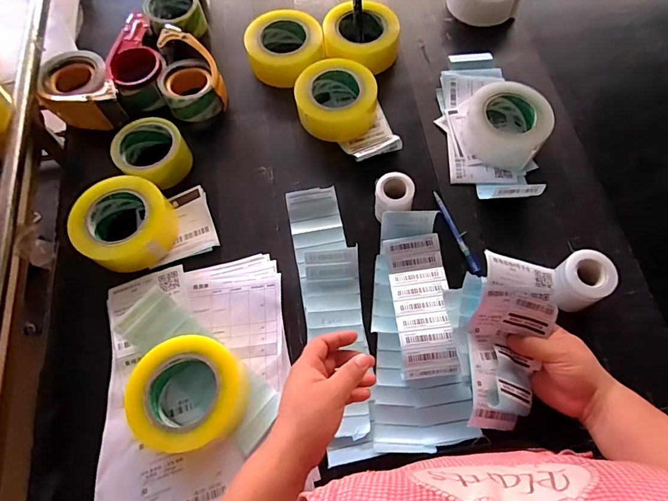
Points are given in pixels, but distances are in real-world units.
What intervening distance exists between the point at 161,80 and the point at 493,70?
0.52 metres

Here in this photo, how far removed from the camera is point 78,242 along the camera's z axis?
560 mm

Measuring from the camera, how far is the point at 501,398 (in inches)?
16.79

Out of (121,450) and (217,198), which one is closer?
(121,450)

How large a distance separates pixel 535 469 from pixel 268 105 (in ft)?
2.03

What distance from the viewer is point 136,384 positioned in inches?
18.69

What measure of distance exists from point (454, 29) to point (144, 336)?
71.6cm

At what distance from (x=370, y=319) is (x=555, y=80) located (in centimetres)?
50.3

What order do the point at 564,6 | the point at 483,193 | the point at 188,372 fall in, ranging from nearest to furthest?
the point at 188,372 < the point at 483,193 < the point at 564,6

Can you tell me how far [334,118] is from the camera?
0.64 meters

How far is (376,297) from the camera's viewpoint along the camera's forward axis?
1.794 ft

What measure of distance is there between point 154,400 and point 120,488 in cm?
10.0

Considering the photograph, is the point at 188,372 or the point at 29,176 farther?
the point at 29,176

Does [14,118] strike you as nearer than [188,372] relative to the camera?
No

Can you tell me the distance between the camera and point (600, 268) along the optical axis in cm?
48.0

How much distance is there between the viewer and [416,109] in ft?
2.20

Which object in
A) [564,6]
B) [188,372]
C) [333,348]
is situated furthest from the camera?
[564,6]

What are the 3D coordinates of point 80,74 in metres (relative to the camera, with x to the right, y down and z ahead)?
(-0.392, -0.274, 0.699)

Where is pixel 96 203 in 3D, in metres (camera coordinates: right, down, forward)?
(-0.315, -0.061, 0.590)

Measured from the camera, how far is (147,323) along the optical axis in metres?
0.54

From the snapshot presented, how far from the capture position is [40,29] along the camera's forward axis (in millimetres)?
710

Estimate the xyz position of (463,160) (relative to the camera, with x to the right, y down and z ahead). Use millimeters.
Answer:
(197, -135, 622)

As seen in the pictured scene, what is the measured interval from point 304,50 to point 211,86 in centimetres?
16.0
